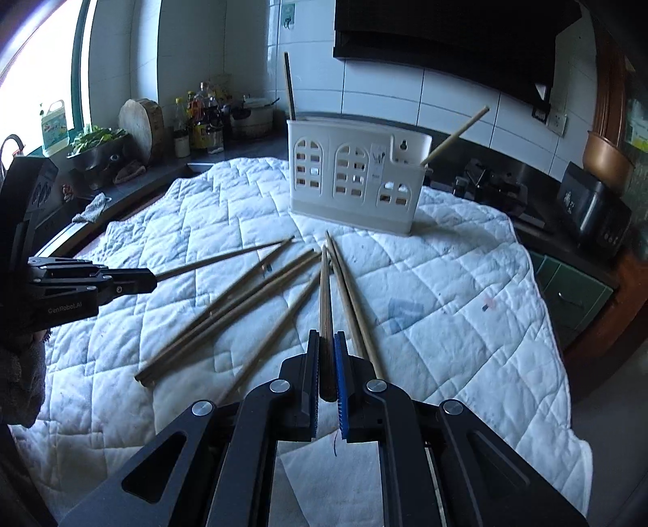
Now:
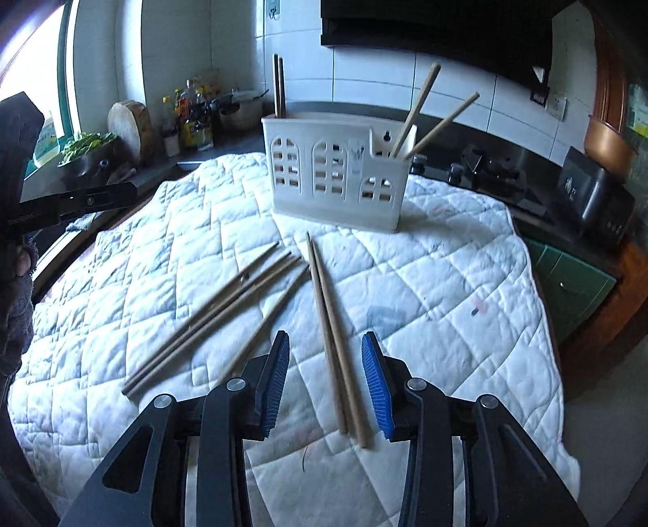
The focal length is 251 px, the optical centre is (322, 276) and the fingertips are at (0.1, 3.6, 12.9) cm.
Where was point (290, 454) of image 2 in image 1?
[321, 439]
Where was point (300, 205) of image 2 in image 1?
[319, 206]
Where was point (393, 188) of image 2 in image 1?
[409, 193]
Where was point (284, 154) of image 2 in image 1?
[307, 155]
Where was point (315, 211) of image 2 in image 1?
[333, 212]
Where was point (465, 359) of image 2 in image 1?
[480, 349]
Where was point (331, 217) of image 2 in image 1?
[349, 219]
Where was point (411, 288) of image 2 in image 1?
[426, 285]
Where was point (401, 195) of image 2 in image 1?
[416, 200]
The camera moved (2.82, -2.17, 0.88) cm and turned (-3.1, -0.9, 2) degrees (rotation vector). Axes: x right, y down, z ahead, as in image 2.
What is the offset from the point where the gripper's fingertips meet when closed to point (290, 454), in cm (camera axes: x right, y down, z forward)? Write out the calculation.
Match in image 1: (321, 439)
Lens distortion: too large to triangulate
Estimated depth ≈ 14.5 cm
Right of the camera ≈ -2.3 cm
Down from the camera ≈ 12.8 cm
From the fingertips = (right, down, depth) - fingertips = (-2.3, 12.8, 14.5) - (0.1, 3.6, 12.9) = (-2.4, 9.2, 1.6) cm
Is that point where the fingertips would close? no
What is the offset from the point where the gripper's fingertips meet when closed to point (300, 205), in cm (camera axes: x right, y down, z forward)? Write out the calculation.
Match in image 1: (319, 206)
Lens distortion: too large to triangulate
Estimated depth ≈ 34.5 cm
Right of the camera ≈ -3.2 cm
Down from the camera ≈ -10.1 cm
From the fingertips = (right, down, depth) - fingertips = (-3.2, -10.1, 34.5) - (0.1, 3.6, 12.9) = (-3.3, -13.7, 21.6) cm
Is that point where the fingertips would close? no
